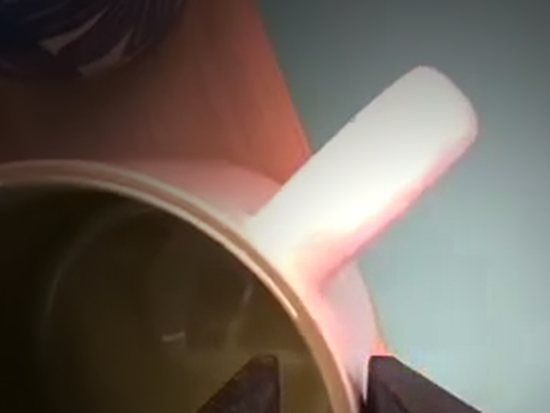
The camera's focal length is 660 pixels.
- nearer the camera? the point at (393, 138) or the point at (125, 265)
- the point at (393, 138)
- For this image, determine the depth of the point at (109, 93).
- 18.9 centimetres
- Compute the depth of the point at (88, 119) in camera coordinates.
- 19.1 centimetres
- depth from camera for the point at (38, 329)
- 15.3 centimetres
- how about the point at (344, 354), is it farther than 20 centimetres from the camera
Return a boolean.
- false
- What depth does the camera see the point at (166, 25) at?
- 17.3 centimetres
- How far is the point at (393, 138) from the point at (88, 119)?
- 11.2 centimetres
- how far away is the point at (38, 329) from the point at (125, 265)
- 2.6 centimetres
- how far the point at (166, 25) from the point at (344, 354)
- 10.9 centimetres
